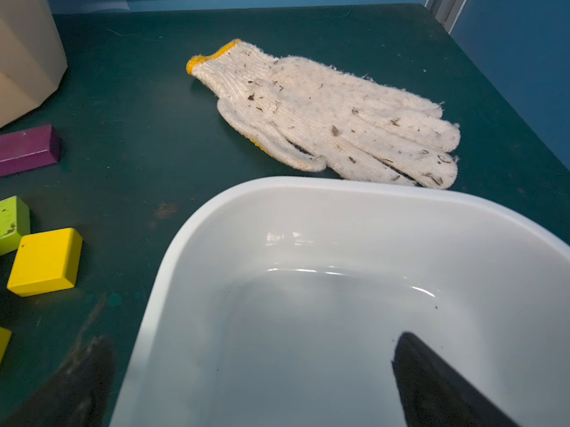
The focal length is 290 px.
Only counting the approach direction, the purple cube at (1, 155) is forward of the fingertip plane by 13.8 centimetres.
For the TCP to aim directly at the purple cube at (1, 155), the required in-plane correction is 18.2 centimetres to the left and 1.2 centimetres up.
